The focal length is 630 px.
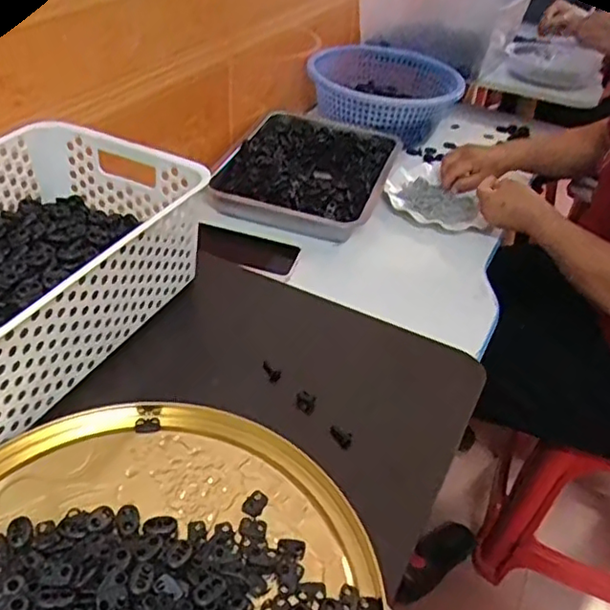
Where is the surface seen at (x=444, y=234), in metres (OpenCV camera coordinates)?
(0.203, -0.103, 0.915)

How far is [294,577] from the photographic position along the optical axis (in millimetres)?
390

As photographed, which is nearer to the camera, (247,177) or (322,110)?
(247,177)

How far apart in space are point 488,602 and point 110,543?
102.4 centimetres

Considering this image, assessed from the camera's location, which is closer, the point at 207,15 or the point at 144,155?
the point at 144,155

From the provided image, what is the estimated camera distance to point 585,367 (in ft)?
2.778

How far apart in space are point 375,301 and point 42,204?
0.502 m

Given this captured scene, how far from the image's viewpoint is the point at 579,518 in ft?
4.452

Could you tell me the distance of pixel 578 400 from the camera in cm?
88.8

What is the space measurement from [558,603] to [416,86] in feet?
3.291

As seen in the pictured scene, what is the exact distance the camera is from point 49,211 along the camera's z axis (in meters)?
0.618

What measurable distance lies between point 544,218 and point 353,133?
1.265 feet

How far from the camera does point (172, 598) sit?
363 millimetres

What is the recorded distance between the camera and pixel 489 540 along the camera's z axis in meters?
1.217

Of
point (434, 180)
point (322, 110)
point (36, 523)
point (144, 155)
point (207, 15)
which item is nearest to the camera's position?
point (36, 523)

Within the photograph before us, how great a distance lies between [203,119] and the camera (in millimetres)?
919

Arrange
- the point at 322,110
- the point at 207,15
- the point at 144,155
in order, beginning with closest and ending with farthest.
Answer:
1. the point at 144,155
2. the point at 207,15
3. the point at 322,110

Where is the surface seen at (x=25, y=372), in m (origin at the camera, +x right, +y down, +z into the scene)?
(-0.193, 0.046, 0.433)

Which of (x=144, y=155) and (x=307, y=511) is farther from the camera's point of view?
(x=144, y=155)

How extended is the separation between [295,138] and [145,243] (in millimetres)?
612

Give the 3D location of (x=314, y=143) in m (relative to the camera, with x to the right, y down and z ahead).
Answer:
(0.016, -0.277, 1.078)

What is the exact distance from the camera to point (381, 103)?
1.080 m

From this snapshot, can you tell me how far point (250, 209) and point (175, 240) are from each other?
13.59 inches
